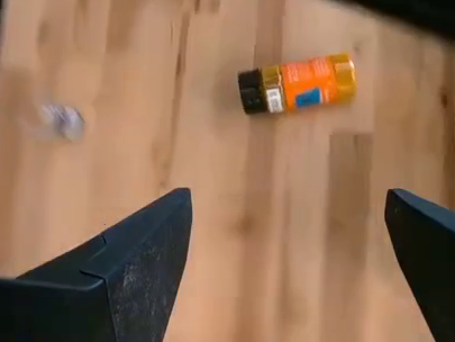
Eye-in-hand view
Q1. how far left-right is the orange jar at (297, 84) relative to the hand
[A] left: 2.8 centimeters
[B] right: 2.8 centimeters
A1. [B] right: 2.8 centimeters

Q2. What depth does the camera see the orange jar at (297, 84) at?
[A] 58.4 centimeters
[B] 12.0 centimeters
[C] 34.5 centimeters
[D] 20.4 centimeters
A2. [C] 34.5 centimeters

